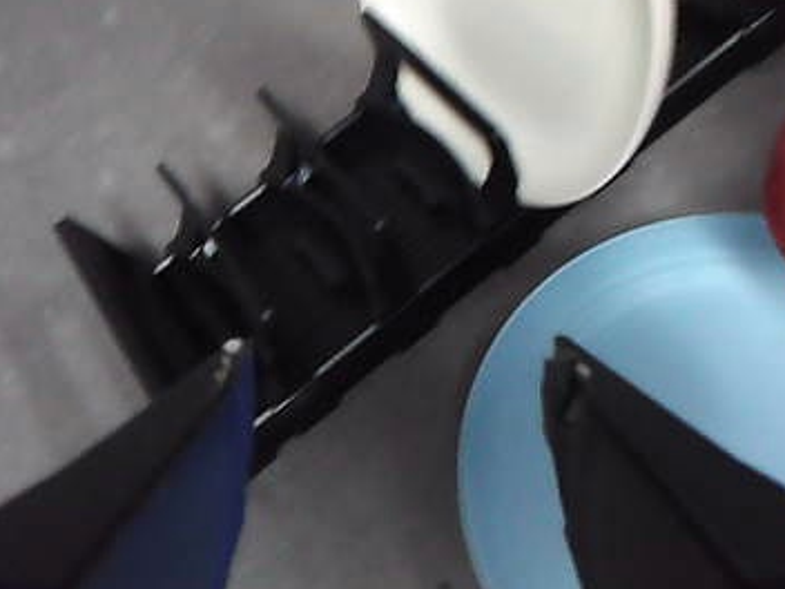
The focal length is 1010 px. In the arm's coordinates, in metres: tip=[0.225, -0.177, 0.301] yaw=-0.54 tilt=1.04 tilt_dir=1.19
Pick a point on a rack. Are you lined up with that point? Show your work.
Rack: at (384, 213)
Going straight down, the gripper lands: below the picture
Error right in the picture: about -0.082 m
Error up in the picture: about 0.222 m
Picture right, in the arm's axes = (cos(yaw), sin(yaw)) = (cos(-0.54), sin(-0.54)) = (0.858, -0.514)
Picture up, in the arm's axes = (-sin(yaw), cos(yaw)) = (0.514, 0.858)
Move = error right * picture right + error up * picture up = -0.082 * (0.858, -0.514) + 0.222 * (0.514, 0.858) = (0.044, 0.233) m
Target = tip + move = (0.225, -0.177) + (0.044, 0.233) = (0.269, 0.056) m
Length of the move = sqrt(0.044^2 + 0.233^2) = 0.237 m
Lined up (within 0.02 m)? 0.237 >= 0.02, so no
